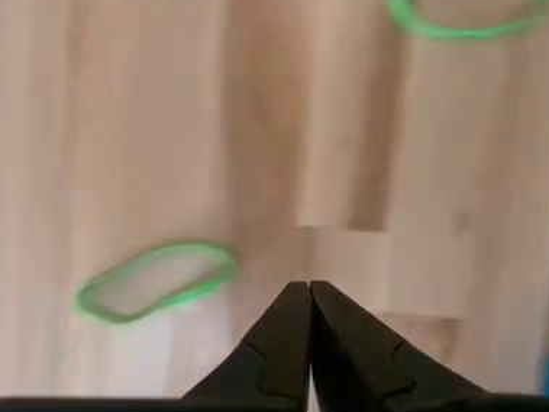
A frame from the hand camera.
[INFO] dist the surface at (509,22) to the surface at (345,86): 0.08 meters
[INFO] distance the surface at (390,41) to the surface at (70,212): 0.17 meters
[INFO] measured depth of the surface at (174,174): 0.22 meters
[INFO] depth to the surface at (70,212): 0.22 meters
